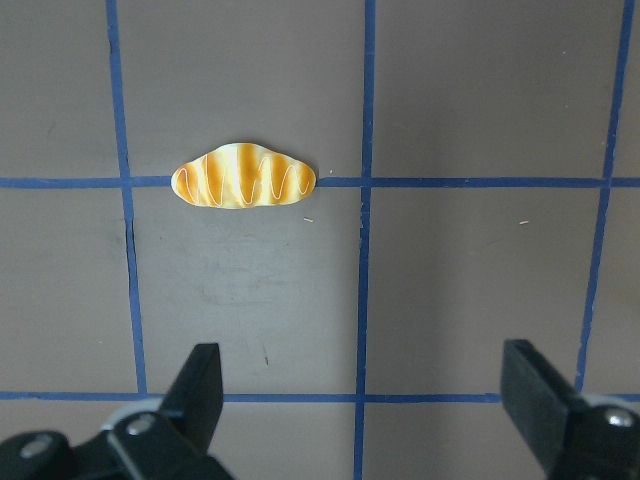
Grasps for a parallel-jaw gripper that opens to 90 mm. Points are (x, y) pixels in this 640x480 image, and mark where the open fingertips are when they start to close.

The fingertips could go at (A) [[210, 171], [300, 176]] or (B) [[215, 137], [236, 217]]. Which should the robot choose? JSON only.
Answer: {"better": "B", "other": "too_narrow"}

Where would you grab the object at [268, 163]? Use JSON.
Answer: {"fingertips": [[239, 131], [251, 215]]}

